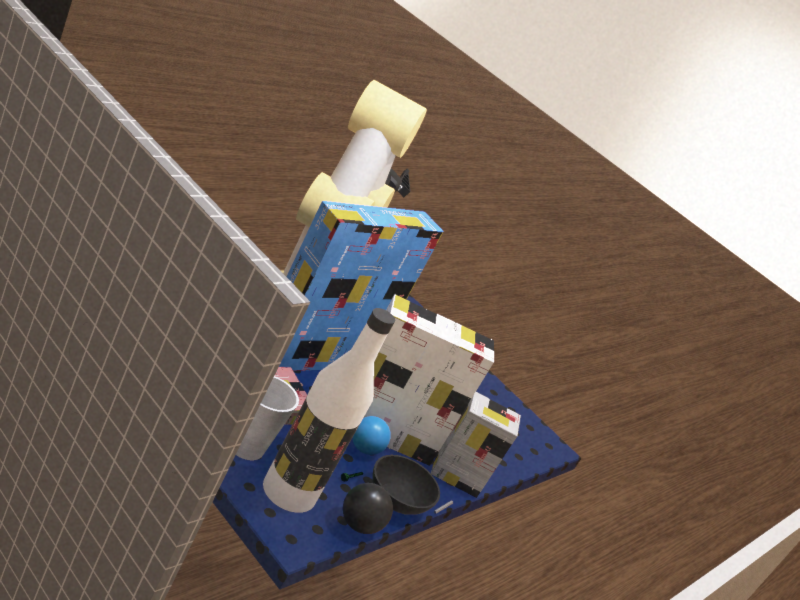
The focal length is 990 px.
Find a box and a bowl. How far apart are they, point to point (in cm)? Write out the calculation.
Box: pixel (426, 378), depth ≈ 144.3 cm
Bowl: pixel (406, 484), depth ≈ 143.8 cm
Offset across the image ≈ 15.6 cm
Depth offset = 144.3 − 143.8 = 0.5 cm
Total distance = √(offset across the image² + depth offset²) = √(15.6² + 0.5²) = 15.6 cm
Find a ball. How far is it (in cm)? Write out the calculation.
Position in the image: (372, 435)
Opposite edges: (363, 452), (381, 419)
Size in the image = √((381 − 363)² + (452 − 419)²) = 38 px
True size ≈ 5.3 cm
Distance from the camera = focal length × true size / size in the image = 990 × 5.3 / 38 = 138.1 cm
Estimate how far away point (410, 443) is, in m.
1.50
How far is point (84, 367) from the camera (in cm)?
103.1
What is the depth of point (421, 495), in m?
1.43
